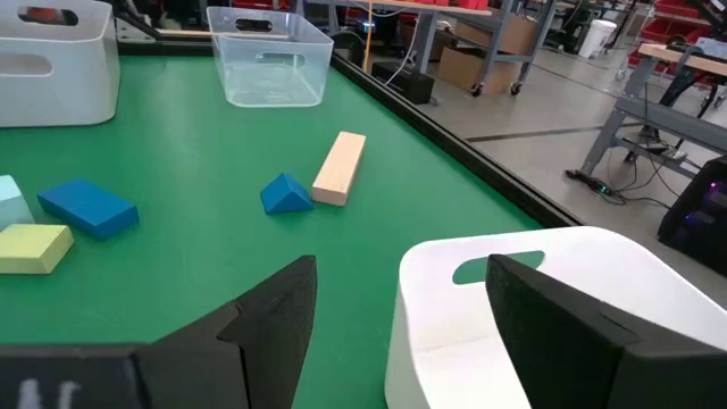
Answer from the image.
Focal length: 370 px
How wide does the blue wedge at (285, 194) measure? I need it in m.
Around 0.038 m
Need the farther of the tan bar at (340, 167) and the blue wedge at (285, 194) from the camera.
The tan bar
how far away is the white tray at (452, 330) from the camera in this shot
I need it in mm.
Around 211 mm
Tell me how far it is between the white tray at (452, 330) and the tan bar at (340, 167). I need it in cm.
Around 18.3 cm
